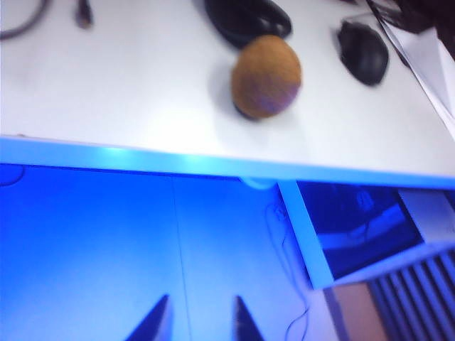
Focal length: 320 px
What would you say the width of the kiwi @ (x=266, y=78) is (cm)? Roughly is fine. 5 centimeters
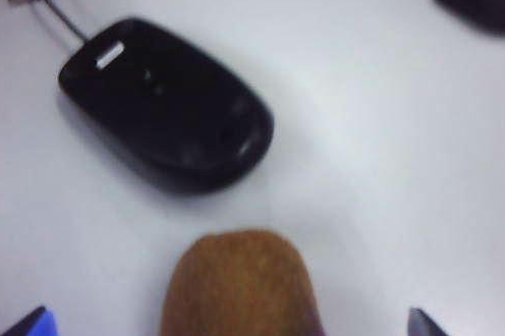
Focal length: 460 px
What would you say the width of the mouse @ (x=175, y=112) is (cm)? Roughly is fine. 5 centimeters
